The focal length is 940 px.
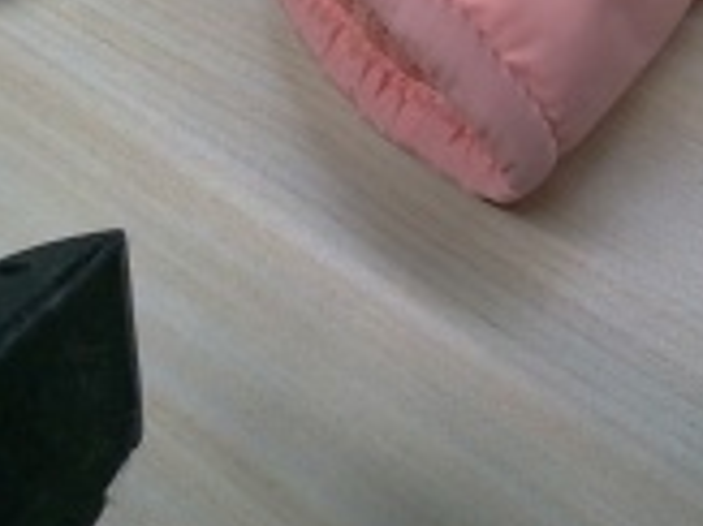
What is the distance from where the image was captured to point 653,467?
119mm

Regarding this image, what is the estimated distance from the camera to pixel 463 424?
0.411 feet

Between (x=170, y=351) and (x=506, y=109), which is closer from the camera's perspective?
(x=506, y=109)

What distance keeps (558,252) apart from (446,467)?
3.4 centimetres

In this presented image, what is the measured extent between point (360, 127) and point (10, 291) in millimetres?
77

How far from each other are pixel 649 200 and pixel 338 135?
49mm

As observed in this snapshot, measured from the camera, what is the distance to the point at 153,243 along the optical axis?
5.69 inches

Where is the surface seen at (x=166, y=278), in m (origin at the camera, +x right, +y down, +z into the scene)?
(-0.026, 0.002, 0.142)

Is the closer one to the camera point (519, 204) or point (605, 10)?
point (605, 10)

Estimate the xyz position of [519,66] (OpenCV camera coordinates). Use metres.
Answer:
(0.020, -0.024, 0.110)

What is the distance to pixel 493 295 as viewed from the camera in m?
0.13

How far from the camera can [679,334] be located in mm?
125

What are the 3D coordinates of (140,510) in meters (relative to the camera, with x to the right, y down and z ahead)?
(-0.027, 0.032, 0.129)

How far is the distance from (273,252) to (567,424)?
0.05 meters

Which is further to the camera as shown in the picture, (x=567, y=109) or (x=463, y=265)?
(x=463, y=265)

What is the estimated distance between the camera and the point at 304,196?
0.471ft

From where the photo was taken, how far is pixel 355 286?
136 mm

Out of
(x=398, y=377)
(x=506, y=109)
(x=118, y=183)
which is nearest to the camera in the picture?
(x=506, y=109)

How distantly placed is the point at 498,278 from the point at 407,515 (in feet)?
0.11

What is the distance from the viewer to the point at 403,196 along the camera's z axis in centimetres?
14.1

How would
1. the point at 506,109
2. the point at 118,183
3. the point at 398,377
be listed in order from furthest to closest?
the point at 118,183
the point at 398,377
the point at 506,109

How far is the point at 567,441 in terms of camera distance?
12.2cm
